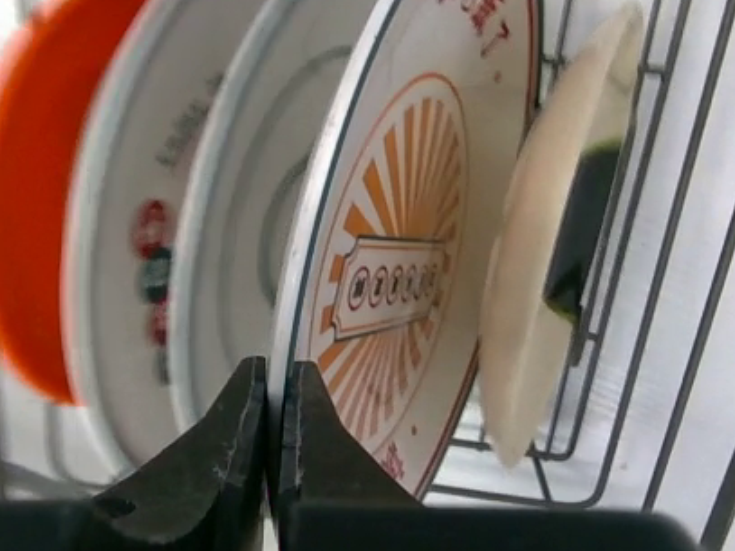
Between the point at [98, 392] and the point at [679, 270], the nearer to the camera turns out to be the point at [98, 392].
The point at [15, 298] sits nineteen centimetres from the camera.
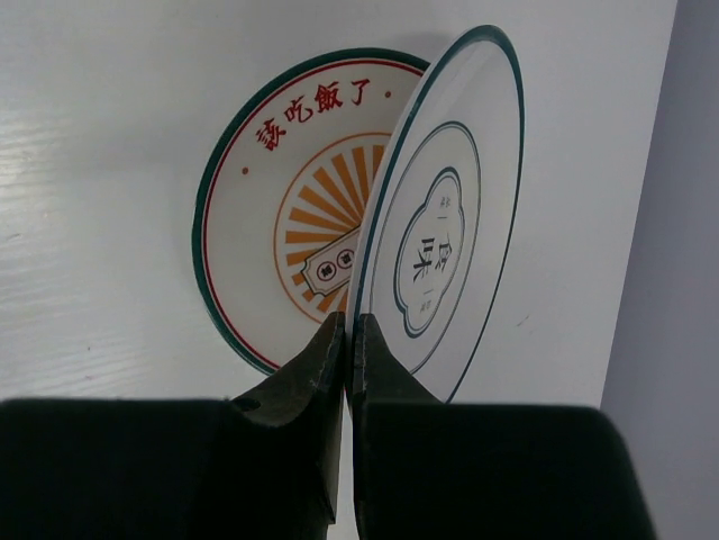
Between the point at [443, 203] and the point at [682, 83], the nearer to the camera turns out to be the point at [443, 203].
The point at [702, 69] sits thirty-three centimetres from the camera.
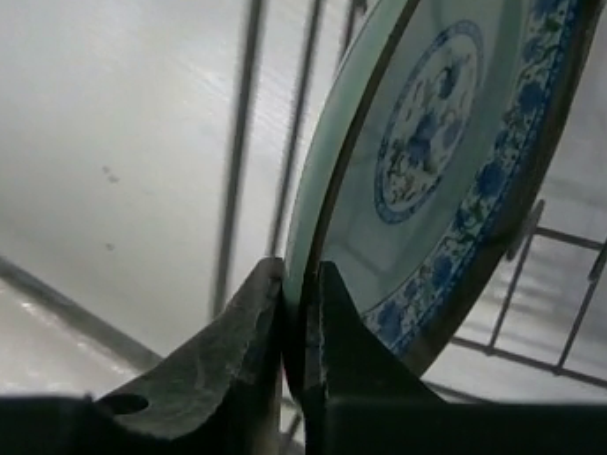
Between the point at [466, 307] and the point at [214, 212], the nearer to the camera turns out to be the point at [466, 307].
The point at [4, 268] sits thirty-eight centimetres from the camera.
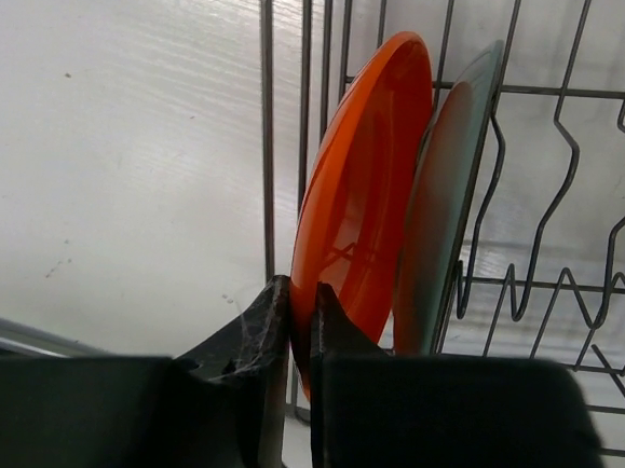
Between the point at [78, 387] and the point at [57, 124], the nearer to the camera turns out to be the point at [78, 387].
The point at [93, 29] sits twenty-three centimetres from the camera.
